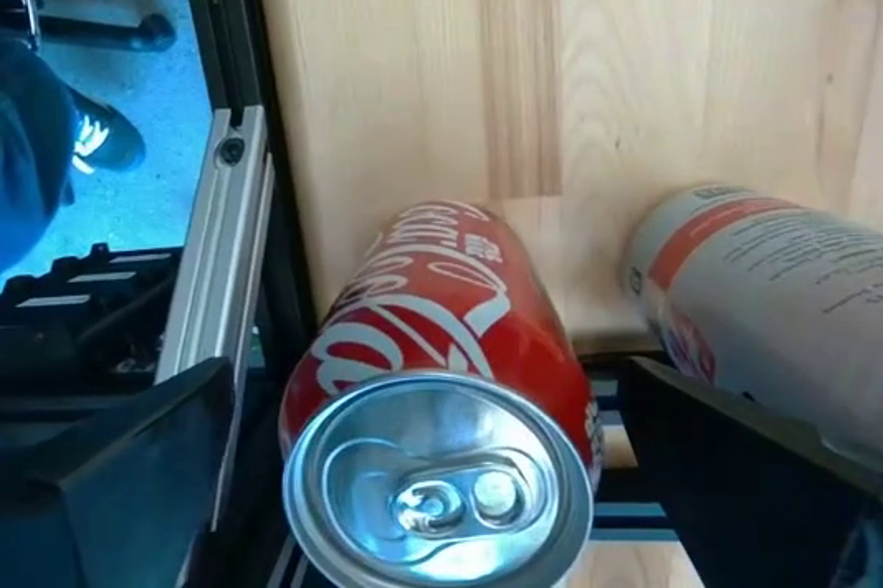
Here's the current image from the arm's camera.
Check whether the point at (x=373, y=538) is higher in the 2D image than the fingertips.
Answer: no
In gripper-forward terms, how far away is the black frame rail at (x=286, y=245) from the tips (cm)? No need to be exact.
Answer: 9 centimeters
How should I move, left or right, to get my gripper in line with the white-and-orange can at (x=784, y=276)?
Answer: right
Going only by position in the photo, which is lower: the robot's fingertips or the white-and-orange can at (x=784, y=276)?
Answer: the robot's fingertips
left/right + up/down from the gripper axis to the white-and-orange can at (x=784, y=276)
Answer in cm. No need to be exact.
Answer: right: 7 centimeters, up: 2 centimeters
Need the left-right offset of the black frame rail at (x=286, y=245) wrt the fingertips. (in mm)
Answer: left: 48 millimeters
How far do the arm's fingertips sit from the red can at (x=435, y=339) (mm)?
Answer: 17 millimeters
